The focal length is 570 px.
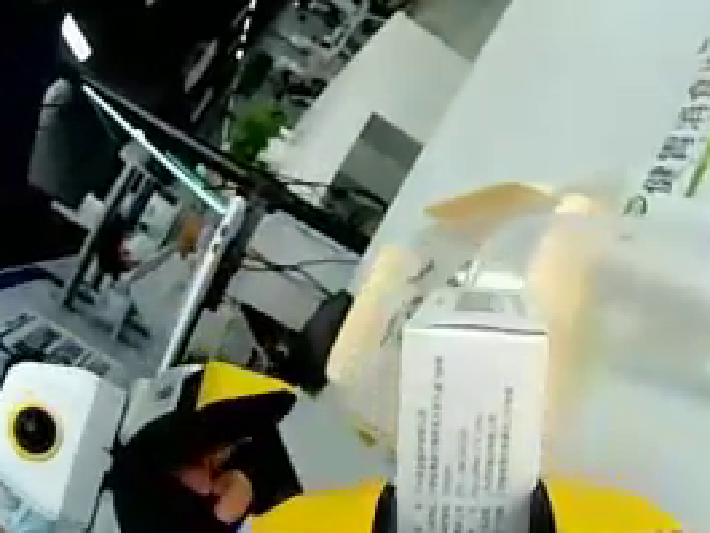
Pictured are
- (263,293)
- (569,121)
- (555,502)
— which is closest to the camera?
(555,502)

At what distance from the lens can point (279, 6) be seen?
5.007 meters

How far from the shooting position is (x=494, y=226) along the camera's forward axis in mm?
320

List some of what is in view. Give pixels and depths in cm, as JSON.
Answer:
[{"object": "white medicine box", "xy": [467, 504], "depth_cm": 10.5}]

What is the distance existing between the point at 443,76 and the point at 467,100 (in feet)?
5.101

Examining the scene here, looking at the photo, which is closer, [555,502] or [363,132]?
[555,502]

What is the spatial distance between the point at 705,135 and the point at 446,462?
0.157 m

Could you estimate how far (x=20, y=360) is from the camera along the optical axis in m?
3.024

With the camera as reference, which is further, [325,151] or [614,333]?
[325,151]

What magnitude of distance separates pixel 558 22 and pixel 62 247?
550.9 centimetres

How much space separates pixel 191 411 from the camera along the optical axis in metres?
0.219

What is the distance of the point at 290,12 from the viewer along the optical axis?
4977 mm

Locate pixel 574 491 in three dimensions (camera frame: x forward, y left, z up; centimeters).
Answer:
(9.6, -4.0, -4.4)

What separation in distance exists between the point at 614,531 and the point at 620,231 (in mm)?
145

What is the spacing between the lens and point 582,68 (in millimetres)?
365

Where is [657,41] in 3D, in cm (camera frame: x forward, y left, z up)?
(28.9, -18.0, 13.7)

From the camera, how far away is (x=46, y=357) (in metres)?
3.310

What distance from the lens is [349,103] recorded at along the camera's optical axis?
199.9cm
